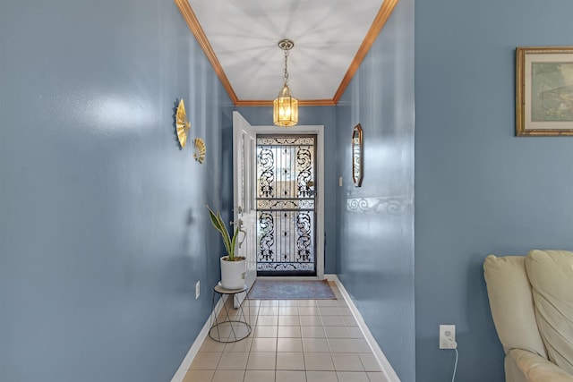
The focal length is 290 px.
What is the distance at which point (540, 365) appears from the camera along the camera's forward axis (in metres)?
1.17

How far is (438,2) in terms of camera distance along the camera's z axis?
60.7 inches

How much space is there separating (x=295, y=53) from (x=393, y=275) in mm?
2017

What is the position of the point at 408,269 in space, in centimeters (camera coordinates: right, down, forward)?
(68, 44, 163)

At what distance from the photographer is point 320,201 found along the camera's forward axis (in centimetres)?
407

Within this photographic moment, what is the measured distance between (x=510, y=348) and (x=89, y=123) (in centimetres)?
198

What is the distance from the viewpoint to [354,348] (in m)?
2.29

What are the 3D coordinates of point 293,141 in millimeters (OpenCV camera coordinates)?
(97, -713, 4238)

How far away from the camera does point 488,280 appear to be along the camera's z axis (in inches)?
57.1

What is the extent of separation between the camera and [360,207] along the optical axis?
2662 millimetres

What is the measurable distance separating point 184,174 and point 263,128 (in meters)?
2.14

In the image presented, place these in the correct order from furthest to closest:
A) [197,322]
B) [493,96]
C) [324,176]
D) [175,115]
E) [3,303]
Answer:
[324,176] → [197,322] → [175,115] → [493,96] → [3,303]

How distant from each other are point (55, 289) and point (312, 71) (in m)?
2.82

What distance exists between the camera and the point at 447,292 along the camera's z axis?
5.11 ft

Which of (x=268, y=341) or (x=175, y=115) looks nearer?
(x=175, y=115)

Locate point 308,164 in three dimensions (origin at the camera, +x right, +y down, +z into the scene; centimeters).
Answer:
(32, -39, 425)

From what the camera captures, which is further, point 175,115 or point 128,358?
point 175,115

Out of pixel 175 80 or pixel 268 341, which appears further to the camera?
pixel 268 341

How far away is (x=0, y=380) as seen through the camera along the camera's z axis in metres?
0.71

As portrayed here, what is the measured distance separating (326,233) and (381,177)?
2.14 meters

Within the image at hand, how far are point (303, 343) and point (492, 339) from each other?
1.34 m

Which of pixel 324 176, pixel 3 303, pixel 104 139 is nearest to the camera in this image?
pixel 3 303

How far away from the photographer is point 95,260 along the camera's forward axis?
105 centimetres
